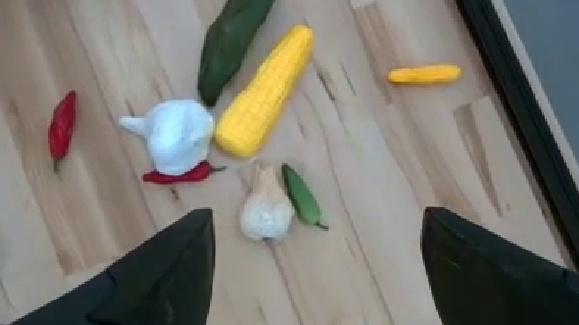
Which edge of the image, left or right, is the gripper closer to than the dark cucumber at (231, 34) is? right
Would the dark cucumber have a smaller row number than the yellow corn cob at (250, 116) in an image array where row 0 is the top? yes
From the camera's view, to sweep the dark cucumber away from the gripper, do you sweep to the left? yes
Treated as a south-up map, would the dark cucumber lie to the south of the yellow corn cob? yes
